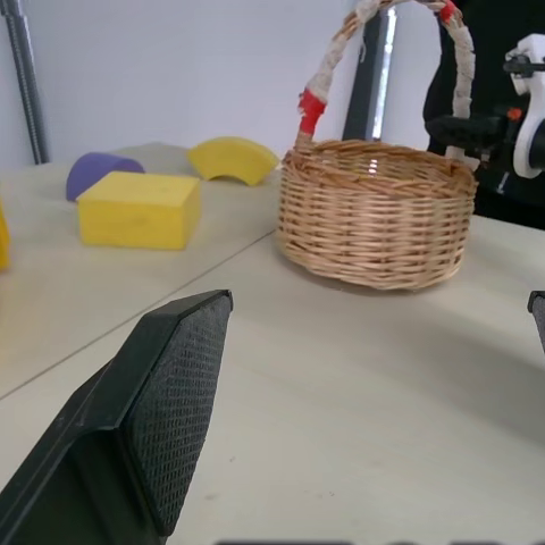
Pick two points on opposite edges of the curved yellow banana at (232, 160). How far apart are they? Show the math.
True size: about 6.1 cm
Edge pixels: (230, 176), (236, 137)
Size in pixels = sqrt((236 - 230)^2 + (176 - 137)^2) = 39 px
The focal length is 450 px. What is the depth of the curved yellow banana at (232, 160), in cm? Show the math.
Depth = focal length * true size / size in pixels = 450 * 6.1 / 39 = 70.4 cm
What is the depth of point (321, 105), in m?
0.42
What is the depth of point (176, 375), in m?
0.07
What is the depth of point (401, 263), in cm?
41.6
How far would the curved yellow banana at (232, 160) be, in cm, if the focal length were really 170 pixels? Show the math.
Depth = focal length * true size / size in pixels = 170 * 6.1 / 39 = 26.6 cm
